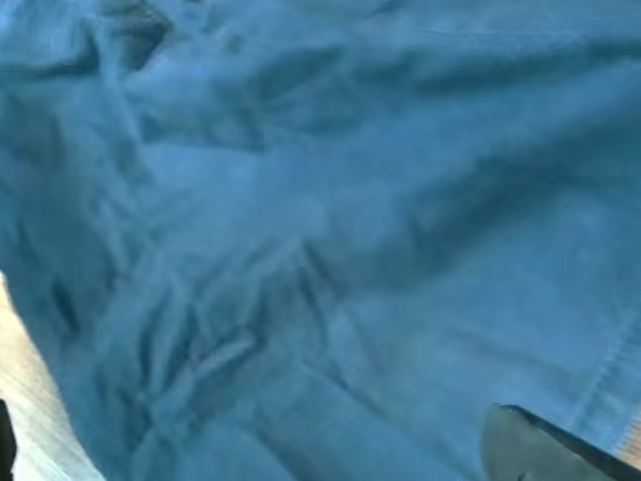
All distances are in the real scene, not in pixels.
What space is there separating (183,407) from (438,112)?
0.17 m

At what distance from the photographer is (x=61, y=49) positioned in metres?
0.28

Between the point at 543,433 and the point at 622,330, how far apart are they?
110 millimetres

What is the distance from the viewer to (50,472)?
0.915ft

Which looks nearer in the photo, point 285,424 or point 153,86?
point 285,424

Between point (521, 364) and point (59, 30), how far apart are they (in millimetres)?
304

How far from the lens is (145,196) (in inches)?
9.95

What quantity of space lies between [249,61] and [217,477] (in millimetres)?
192

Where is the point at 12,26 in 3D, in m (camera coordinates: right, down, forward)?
(-0.206, -0.144, 0.304)

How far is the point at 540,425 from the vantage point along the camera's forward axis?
85mm

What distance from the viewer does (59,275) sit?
0.832ft

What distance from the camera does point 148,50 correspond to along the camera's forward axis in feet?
0.88

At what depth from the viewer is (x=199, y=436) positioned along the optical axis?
205mm

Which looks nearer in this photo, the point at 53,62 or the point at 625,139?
the point at 625,139

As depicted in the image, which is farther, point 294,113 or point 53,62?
point 53,62

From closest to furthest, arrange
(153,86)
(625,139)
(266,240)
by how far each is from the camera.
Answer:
(625,139) → (266,240) → (153,86)

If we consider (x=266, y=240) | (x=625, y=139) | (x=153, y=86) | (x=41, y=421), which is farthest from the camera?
(x=41, y=421)

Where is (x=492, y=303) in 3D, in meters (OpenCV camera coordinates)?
(0.064, 0.024, 0.192)

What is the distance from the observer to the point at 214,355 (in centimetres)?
21.2

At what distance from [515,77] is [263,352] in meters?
0.15

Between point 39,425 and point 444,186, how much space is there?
0.933 feet

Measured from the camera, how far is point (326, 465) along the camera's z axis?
0.19 metres

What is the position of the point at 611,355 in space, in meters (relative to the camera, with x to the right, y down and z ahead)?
(0.095, 0.038, 0.172)
